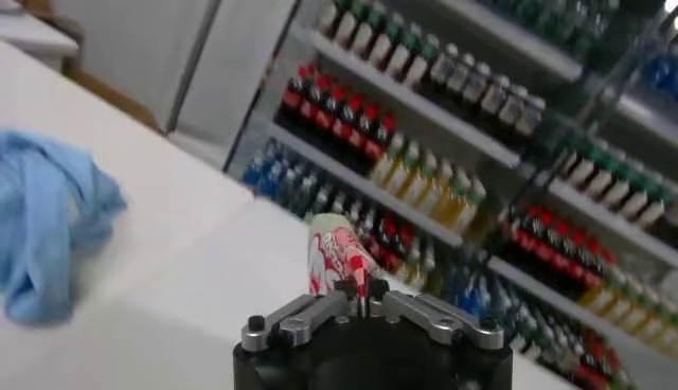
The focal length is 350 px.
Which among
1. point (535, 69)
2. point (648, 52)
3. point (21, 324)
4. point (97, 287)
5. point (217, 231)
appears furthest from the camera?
point (535, 69)

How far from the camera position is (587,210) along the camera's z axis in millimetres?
1225

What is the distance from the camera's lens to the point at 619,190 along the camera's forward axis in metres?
1.233

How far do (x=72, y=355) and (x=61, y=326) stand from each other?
0.096 ft

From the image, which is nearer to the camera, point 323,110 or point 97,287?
point 97,287

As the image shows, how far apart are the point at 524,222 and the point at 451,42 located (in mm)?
775

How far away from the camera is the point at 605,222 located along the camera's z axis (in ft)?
4.035

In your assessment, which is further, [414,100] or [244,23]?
[244,23]

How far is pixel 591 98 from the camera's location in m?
1.040

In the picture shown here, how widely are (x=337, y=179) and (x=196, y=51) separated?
1.098 m

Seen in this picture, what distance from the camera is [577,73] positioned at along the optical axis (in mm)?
1132

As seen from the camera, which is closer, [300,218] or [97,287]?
[97,287]

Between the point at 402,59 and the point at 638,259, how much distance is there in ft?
4.679

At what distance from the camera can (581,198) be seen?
1222mm

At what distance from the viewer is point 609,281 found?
131.5 cm

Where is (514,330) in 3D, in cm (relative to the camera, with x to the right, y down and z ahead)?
(71.1, 52.5, 141.2)

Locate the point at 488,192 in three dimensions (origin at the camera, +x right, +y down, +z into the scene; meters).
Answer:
(0.573, -0.032, 1.336)

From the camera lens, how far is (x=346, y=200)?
1.489 meters

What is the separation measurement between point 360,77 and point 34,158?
132.3cm

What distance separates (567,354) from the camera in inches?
54.65

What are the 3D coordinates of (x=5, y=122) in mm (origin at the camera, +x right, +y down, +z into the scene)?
(-444, -104, 462)

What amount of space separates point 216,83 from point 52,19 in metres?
0.984

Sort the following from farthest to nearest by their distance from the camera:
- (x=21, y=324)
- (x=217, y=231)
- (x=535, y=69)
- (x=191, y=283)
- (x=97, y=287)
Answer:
(x=535, y=69), (x=217, y=231), (x=191, y=283), (x=97, y=287), (x=21, y=324)
